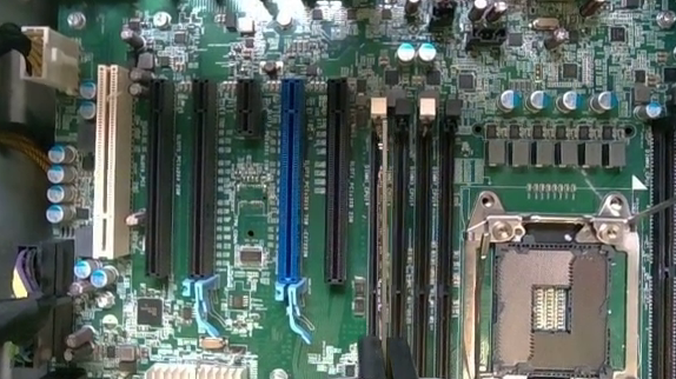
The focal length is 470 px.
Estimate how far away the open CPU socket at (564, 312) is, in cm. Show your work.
Physical span ≈ 7.5 cm
Endpoints: (467, 312), (637, 313)
Span in the image = √((637 − 467)² + (313 − 312)²) = 170 px
Distance = focal length × physical span ÷ span in the image = 470 × 7.5 ÷ 170 = 20.7 cm
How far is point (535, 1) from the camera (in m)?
0.209
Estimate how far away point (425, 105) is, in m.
0.192
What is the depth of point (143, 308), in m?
0.216
